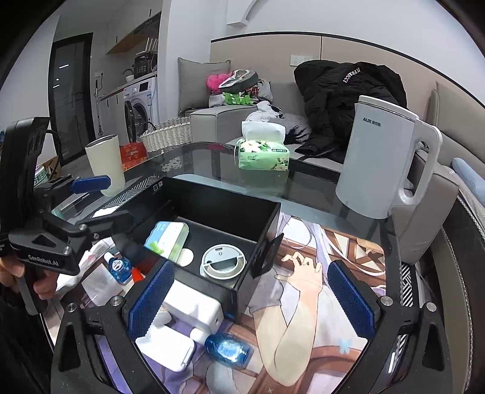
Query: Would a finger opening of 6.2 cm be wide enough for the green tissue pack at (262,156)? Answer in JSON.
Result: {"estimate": false}
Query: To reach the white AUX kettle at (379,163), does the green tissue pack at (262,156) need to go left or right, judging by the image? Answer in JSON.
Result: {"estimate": "right"}
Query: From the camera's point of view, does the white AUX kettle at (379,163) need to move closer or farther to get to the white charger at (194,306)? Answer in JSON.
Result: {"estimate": "closer"}
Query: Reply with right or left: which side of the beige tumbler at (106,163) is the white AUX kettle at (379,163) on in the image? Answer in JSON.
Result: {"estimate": "right"}
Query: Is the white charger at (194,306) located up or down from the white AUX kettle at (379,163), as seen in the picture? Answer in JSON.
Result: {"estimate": "down"}
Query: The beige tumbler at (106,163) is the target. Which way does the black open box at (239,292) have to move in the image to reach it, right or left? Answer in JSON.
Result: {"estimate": "left"}
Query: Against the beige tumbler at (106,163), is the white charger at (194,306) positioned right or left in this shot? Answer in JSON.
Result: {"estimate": "right"}
